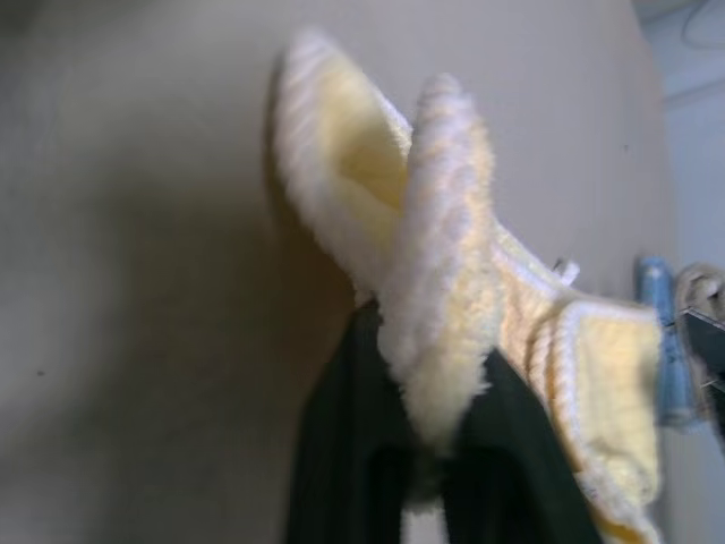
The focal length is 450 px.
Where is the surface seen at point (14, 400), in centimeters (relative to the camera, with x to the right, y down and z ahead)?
(-5.9, 2.2, 7.4)

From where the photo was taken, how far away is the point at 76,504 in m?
0.08

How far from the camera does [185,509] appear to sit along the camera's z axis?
0.09 metres

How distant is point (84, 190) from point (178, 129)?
26mm

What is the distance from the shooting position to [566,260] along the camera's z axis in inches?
11.59

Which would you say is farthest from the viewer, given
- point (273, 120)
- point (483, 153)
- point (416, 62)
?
point (416, 62)

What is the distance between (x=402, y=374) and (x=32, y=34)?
9.2 cm

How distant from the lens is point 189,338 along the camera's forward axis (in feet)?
0.32

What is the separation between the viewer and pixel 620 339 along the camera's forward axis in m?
0.25

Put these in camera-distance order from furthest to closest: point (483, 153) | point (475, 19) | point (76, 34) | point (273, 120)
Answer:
point (475, 19), point (273, 120), point (76, 34), point (483, 153)

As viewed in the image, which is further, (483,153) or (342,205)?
(342,205)

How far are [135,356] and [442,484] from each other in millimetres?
65

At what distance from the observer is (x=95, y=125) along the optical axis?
89 mm

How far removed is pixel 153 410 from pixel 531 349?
0.16 meters

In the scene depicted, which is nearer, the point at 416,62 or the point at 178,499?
the point at 178,499

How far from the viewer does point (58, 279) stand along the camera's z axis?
0.08 meters

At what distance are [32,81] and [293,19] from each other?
0.08m

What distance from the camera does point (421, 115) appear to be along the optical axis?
70mm

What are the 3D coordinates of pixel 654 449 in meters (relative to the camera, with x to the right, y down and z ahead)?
(0.167, 0.102, 0.253)

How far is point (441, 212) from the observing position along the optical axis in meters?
0.06

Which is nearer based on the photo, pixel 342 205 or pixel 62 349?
pixel 62 349

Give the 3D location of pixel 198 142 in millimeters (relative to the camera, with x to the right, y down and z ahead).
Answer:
(-39, -31, 105)

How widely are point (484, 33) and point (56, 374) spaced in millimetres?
255
